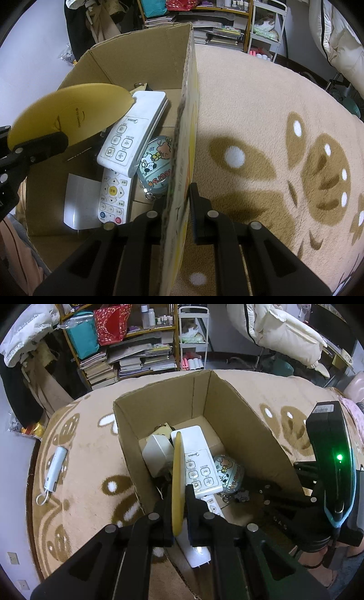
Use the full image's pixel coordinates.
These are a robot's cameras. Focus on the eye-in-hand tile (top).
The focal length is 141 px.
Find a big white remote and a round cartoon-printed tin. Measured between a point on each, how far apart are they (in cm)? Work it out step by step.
Big white remote: at (134, 132), depth ≈ 14.5 cm
Round cartoon-printed tin: at (154, 168), depth ≈ 14.0 cm
Offset in the image plane ≈ 4.5 cm
Depth offset = 14.5 − 14.0 = 0.5 cm
Total distance = √(offset in the image plane² + depth offset²) = √(4.5² + 0.5²) = 4.5 cm
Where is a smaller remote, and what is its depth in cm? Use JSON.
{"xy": [112, 198], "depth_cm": 14.5}
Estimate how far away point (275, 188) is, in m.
0.143
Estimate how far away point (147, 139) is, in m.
0.150
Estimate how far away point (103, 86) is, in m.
0.110
